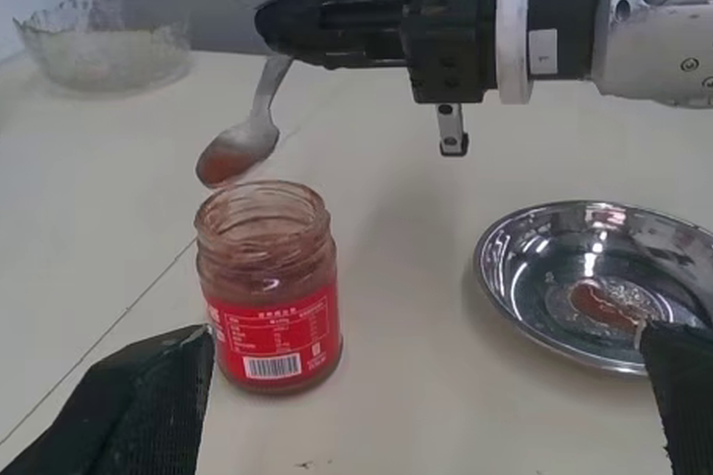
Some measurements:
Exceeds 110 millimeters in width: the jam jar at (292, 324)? no
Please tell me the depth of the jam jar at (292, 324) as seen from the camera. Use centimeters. 25.3 centimeters
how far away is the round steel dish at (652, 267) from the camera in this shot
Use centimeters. 33.3 centimeters
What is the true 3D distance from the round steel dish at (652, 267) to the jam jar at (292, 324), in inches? 8.0 inches
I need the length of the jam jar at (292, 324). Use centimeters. 9.1 centimeters
